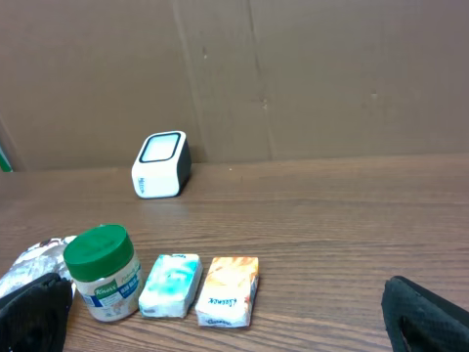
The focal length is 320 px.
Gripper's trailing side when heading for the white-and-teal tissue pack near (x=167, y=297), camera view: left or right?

Right.

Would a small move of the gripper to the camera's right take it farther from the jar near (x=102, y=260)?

Yes.

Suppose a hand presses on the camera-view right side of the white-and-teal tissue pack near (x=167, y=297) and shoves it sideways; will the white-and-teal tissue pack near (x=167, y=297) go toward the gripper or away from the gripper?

Away from the gripper.

